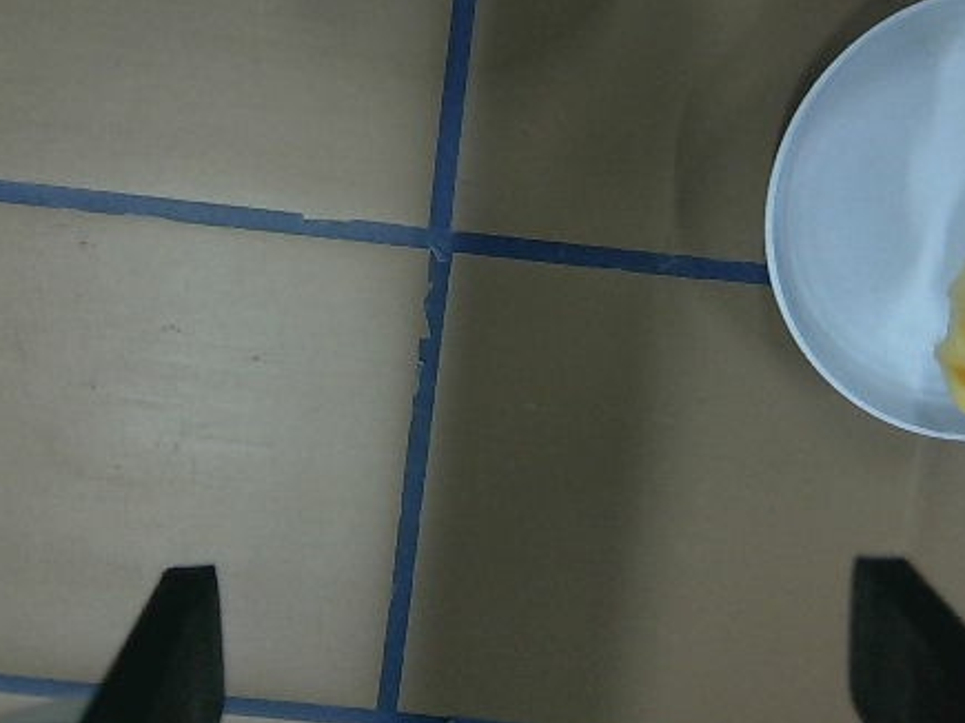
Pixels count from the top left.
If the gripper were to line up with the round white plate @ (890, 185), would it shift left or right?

Right

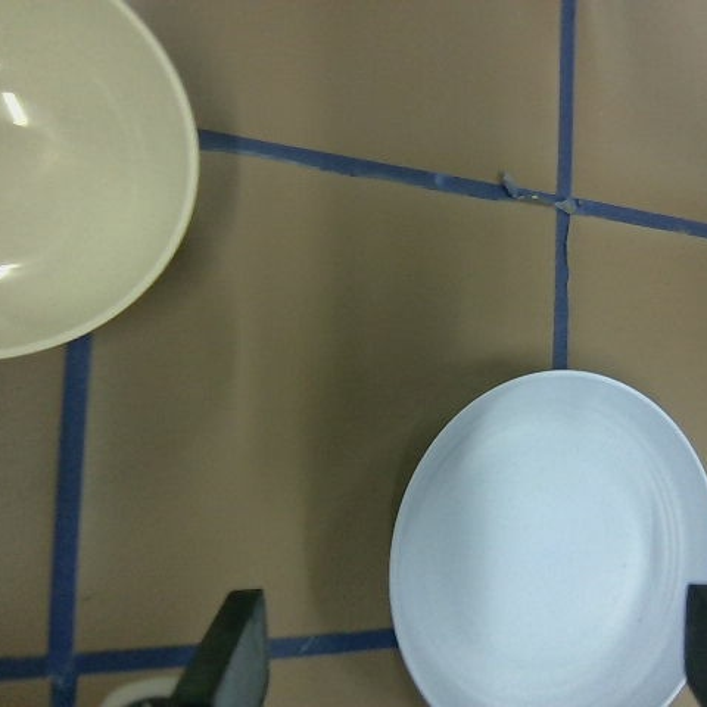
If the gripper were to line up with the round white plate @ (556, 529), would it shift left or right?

Right

